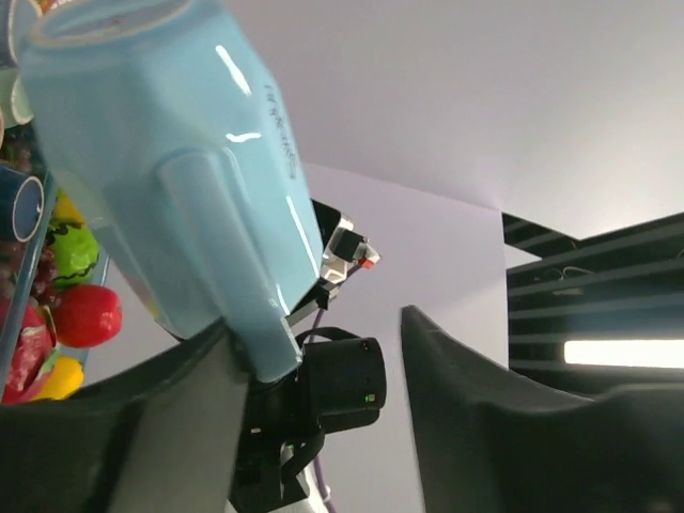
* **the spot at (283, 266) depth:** 143 mm
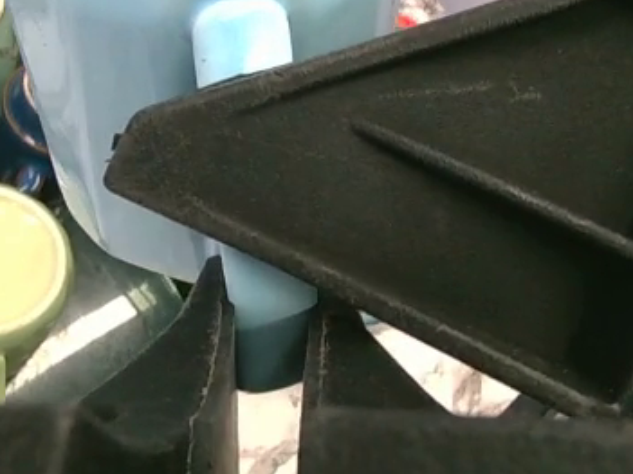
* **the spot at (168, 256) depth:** 146 mm
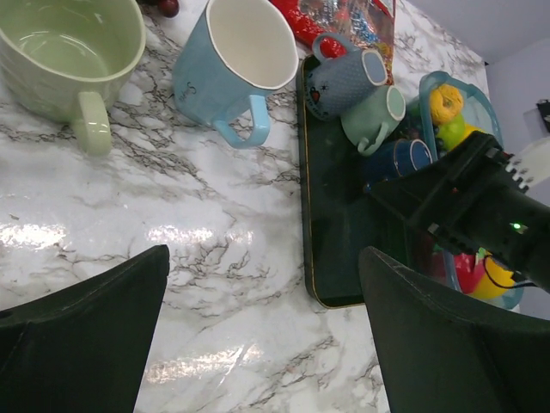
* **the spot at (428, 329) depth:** 81 mm
